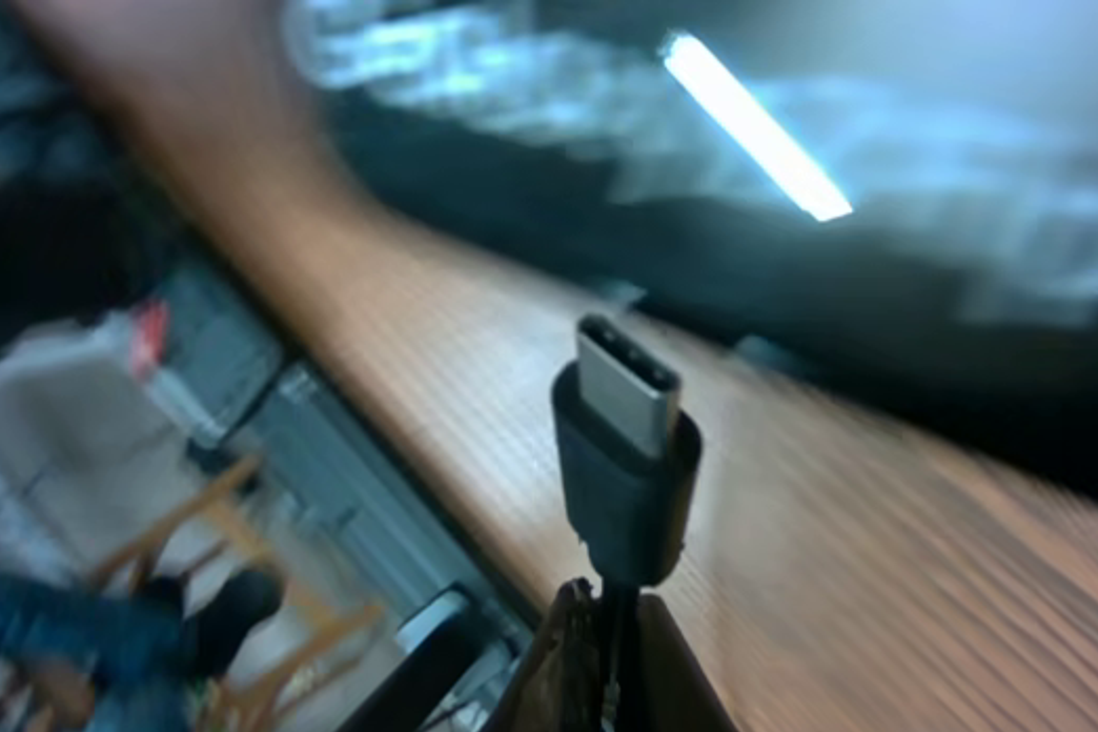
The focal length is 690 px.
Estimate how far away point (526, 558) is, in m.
0.327
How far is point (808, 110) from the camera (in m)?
0.227
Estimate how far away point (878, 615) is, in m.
0.271
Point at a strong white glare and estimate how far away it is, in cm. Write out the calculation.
Pixel: (690, 62)
Edges: (670, 41), (836, 216)
Size in the image = sqrt((836 - 670)^2 + (216 - 41)^2) = 241 px
Real size: about 8.4 cm
Depth = focal length * real size / size in the image = 690 * 8.4 / 241 = 24.0 cm
